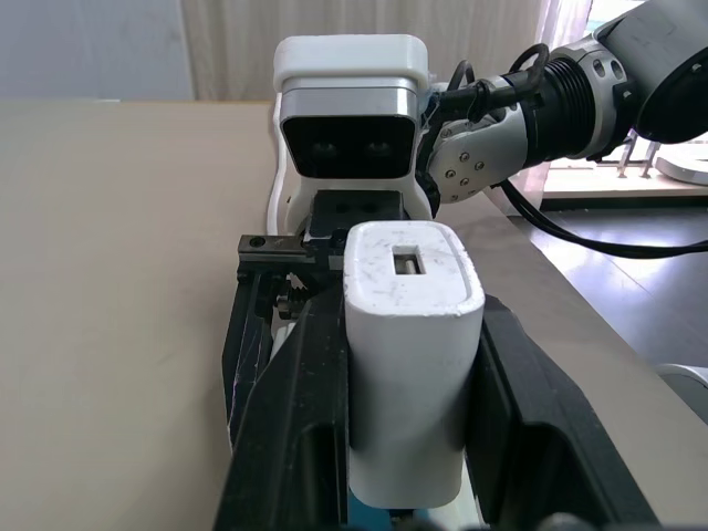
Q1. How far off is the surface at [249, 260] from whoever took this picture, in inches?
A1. 6.4 in

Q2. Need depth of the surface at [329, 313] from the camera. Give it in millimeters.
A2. 79 mm

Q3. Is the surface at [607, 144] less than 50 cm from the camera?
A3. yes

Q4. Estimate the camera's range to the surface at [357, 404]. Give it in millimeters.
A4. 74 mm

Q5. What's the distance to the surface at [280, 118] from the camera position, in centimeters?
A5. 13.6 cm

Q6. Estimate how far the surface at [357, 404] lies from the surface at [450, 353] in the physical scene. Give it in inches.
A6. 0.7 in

